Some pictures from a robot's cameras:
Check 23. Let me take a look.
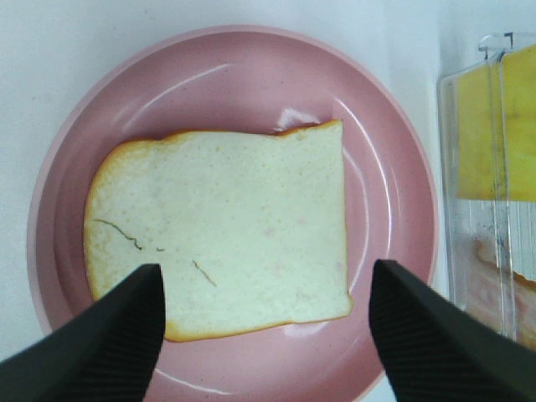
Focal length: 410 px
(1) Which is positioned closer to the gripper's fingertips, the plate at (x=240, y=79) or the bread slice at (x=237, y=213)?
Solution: The bread slice.
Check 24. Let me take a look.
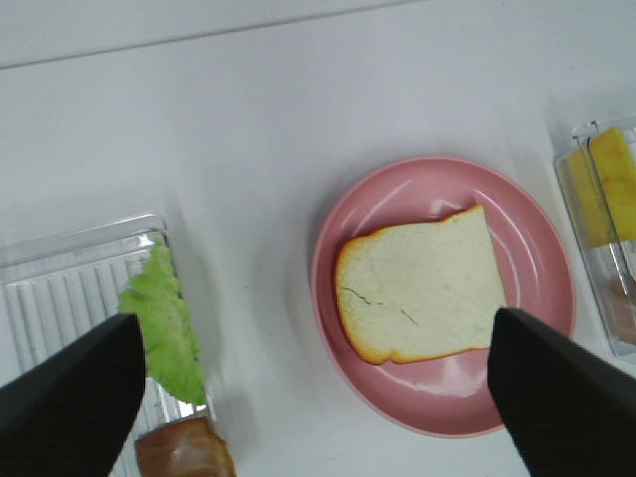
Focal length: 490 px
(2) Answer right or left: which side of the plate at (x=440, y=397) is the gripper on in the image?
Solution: Left.
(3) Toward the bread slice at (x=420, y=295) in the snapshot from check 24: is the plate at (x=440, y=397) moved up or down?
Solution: Up.
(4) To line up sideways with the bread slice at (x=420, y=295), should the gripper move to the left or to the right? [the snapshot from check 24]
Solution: Right.
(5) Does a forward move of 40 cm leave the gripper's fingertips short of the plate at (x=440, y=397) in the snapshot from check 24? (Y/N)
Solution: N.
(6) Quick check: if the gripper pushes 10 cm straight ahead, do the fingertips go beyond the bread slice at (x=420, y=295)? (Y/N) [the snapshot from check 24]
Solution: N.
